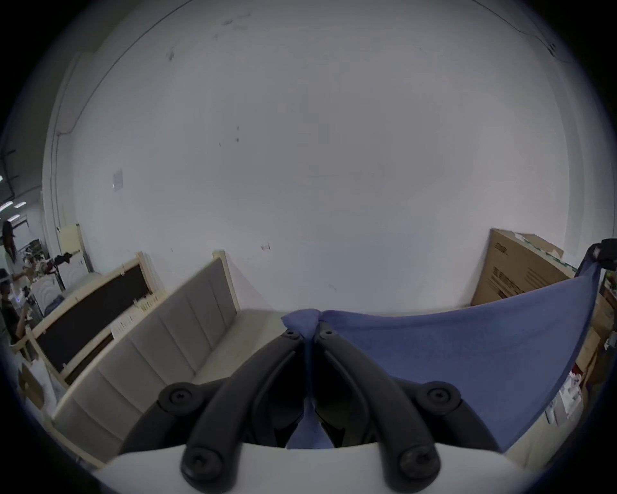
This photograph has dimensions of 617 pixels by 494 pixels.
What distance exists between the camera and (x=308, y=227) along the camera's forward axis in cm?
83.8

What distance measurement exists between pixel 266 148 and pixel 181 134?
54.8 cm

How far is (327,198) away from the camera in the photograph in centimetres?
77.8

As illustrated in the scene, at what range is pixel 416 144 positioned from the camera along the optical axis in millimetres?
622

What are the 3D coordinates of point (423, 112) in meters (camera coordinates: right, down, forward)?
(0.504, -0.599, 0.552)

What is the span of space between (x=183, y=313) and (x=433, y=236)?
1.17m

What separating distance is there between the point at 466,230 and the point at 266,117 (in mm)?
1119

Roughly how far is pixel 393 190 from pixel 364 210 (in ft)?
0.53

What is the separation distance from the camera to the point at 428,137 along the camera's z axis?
1.950ft

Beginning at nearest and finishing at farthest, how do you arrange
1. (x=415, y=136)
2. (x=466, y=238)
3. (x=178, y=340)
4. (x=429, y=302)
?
1. (x=178, y=340)
2. (x=415, y=136)
3. (x=466, y=238)
4. (x=429, y=302)

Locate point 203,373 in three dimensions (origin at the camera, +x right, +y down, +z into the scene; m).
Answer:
(-0.463, 0.553, 0.592)

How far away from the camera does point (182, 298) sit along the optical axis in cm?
60.6

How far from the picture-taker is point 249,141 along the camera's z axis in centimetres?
72.7

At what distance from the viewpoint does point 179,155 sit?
0.77 m

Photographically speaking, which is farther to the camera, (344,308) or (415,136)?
(344,308)

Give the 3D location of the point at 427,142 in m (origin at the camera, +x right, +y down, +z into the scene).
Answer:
(0.519, -0.464, 0.605)

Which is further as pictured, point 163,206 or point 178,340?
point 163,206

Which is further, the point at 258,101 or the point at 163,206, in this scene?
the point at 163,206

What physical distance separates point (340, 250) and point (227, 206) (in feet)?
1.99

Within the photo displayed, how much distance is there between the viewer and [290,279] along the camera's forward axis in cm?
94.7

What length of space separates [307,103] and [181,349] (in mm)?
1151

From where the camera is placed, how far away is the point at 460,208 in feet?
2.23

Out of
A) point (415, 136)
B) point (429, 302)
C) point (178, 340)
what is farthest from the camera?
point (429, 302)
